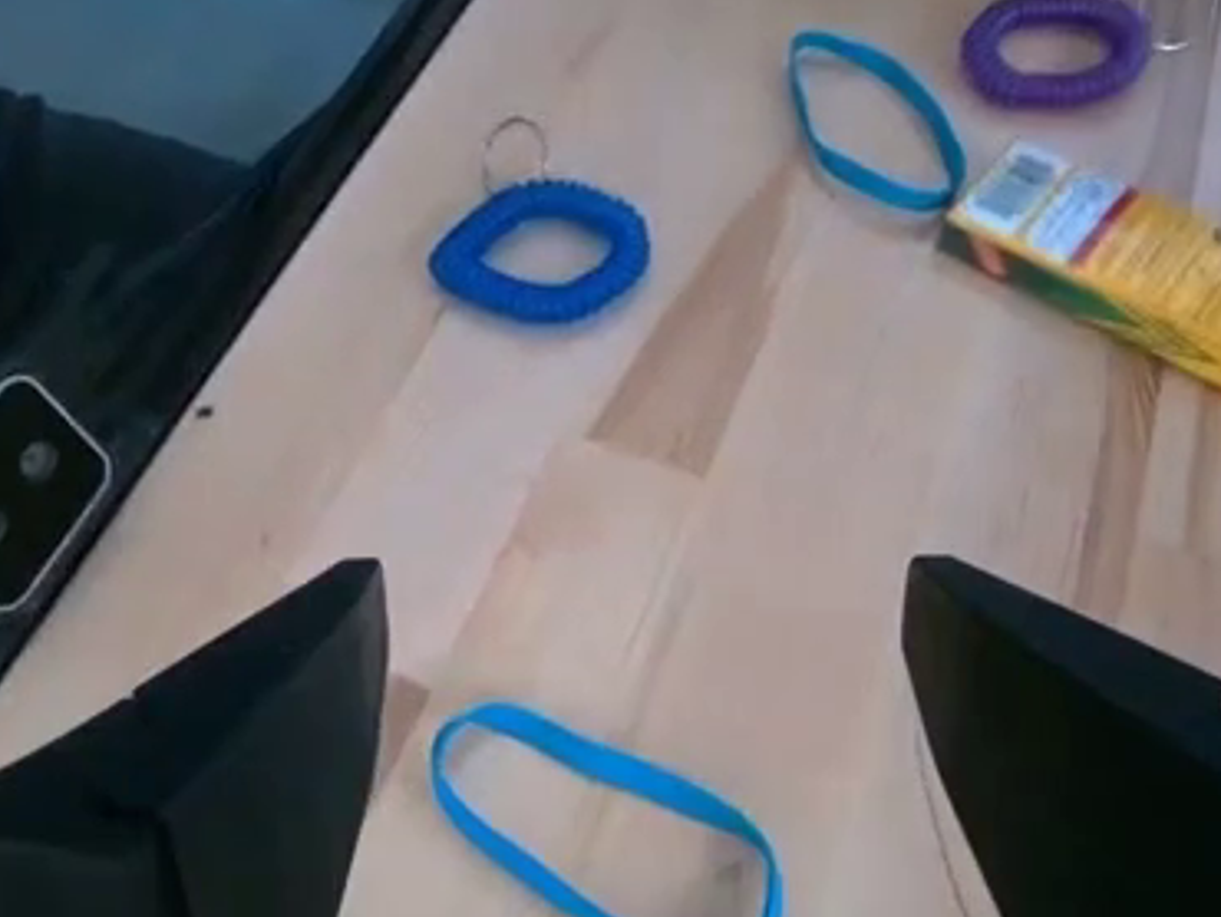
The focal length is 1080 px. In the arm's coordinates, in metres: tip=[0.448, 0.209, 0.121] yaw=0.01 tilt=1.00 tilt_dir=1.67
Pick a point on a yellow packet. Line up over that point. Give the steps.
Yellow packet: pixel (1163, 278)
Where the gripper would land: (703, 879)
Offset right in the image: about 0.119 m
Offset up in the image: about 0.128 m
Image right, in the arm's axes = (cos(yaw), sin(yaw)) = (cos(0.01), sin(0.01)) = (1.000, 0.010)
Image up, in the arm's axes = (-sin(yaw), cos(yaw)) = (-0.010, 1.000)
Move = offset right * image right + offset up * image up = 0.119 * (1.000, 0.010) + 0.128 * (-0.010, 1.000) = (0.118, 0.129) m
New position = tip + move = (0.448, 0.209) + (0.118, 0.129) = (0.566, 0.338) m
Length of the move = sqrt(0.118^2 + 0.129^2) = 0.175 m
Already lined up (within 0.02 m)? 0.175 >= 0.02, so no
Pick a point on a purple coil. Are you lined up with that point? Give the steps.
Purple coil: pixel (1090, 14)
Where the gripper would land: (703, 879)
Offset right in the image: about 0.132 m
Offset up in the image: about 0.236 m
Image right, in the arm's axes = (cos(yaw), sin(yaw)) = (cos(0.01), sin(0.01)) = (1.000, 0.010)
Image up, in the arm's axes = (-sin(yaw), cos(yaw)) = (-0.010, 1.000)
Move = offset right * image right + offset up * image up = 0.132 * (1.000, 0.010) + 0.236 * (-0.010, 1.000) = (0.130, 0.237) m
New position = tip + move = (0.448, 0.209) + (0.130, 0.237) = (0.578, 0.446) m
Length of the move = sqrt(0.130^2 + 0.237^2) = 0.270 m
Lined up (within 0.02 m)? 0.270 >= 0.02, so no
